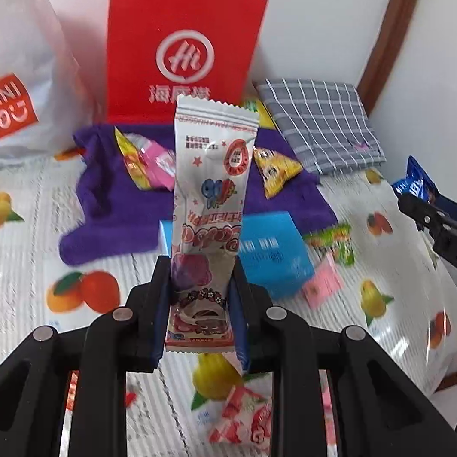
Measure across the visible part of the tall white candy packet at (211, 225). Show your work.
Actual size ≈ 2.4 cm
Edge pixels: (173, 222), (240, 229)
Apparent size = √((240 − 173)² + (229 − 222)²) = 67 px
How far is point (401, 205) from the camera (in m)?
0.177
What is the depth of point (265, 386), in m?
0.211
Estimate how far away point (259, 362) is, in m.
0.062
